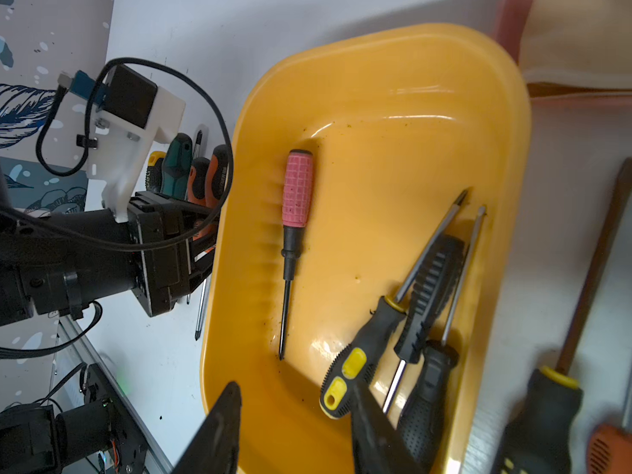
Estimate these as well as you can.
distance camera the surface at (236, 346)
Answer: approximately 222 mm
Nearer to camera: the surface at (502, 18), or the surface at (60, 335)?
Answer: the surface at (502, 18)
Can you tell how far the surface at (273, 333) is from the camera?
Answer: approximately 246 mm
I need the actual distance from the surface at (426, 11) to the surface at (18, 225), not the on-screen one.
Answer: approximately 269 mm
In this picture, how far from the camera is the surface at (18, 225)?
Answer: approximately 136 mm
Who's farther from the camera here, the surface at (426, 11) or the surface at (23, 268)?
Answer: the surface at (426, 11)
